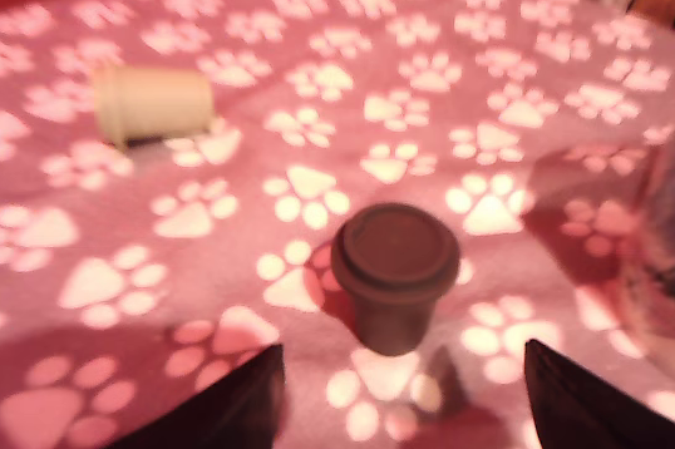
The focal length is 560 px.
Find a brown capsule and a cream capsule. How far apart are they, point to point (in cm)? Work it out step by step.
Brown capsule: at (394, 275), depth ≈ 14.5 cm
Cream capsule: at (153, 103), depth ≈ 22.5 cm
Gap in the image plane ≈ 11.2 cm
Depth gap = 22.5 - 14.5 = 8.0 cm
Straight-line distance = sqrt(gap in the image plane^2 + depth gap^2) = sqrt(11.2^2 + 8.0^2) = 13.8 cm
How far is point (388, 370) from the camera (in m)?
0.170
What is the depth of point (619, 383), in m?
0.172
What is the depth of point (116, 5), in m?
0.321
